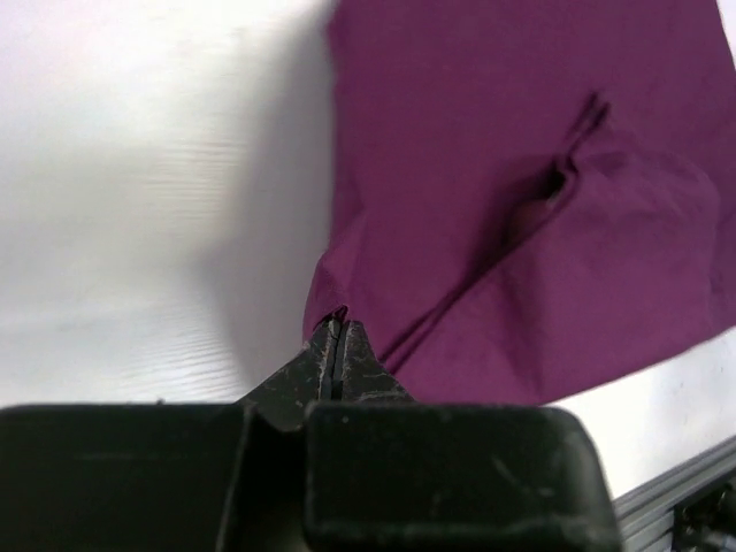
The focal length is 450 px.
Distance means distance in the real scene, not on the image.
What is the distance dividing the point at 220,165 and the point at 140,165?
0.132 feet

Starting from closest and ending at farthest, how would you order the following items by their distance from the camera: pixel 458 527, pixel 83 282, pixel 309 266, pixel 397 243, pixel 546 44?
pixel 458 527 → pixel 83 282 → pixel 309 266 → pixel 397 243 → pixel 546 44

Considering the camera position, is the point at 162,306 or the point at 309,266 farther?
the point at 309,266

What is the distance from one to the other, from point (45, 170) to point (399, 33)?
0.716 ft

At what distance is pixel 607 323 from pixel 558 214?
0.107m

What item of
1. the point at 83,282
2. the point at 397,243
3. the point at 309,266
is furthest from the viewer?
the point at 397,243

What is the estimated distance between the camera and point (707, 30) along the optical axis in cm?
46.4

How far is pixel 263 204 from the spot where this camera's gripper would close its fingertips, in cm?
13.9

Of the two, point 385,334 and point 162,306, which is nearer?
point 162,306

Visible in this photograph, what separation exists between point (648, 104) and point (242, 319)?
43.3 cm

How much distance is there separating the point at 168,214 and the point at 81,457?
0.749 ft

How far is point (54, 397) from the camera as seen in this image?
0.224m

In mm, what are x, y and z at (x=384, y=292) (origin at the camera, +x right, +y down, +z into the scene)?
(17, 8, 303)

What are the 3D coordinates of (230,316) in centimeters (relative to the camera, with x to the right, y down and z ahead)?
(-7.5, 2.1, 26.2)

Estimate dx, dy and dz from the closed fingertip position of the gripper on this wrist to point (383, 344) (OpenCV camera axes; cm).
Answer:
(2.1, 2.6, 15.2)

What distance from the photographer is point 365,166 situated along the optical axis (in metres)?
0.288

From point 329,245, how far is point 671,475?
1.809ft

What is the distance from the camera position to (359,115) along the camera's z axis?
283 millimetres

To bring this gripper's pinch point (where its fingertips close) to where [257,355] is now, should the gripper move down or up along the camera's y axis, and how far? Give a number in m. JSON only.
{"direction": "down", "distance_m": 0.029}

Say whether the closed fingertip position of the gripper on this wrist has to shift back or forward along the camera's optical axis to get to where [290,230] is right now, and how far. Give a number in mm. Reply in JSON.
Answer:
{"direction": "forward", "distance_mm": 124}

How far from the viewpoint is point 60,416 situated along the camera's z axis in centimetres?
3.4

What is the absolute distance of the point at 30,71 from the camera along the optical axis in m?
0.204

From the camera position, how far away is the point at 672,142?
1.514 feet

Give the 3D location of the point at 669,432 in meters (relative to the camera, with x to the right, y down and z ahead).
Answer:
(0.374, 0.184, 0.537)

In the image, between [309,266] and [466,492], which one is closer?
[466,492]

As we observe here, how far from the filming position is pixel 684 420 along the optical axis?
551mm

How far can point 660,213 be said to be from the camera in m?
0.386
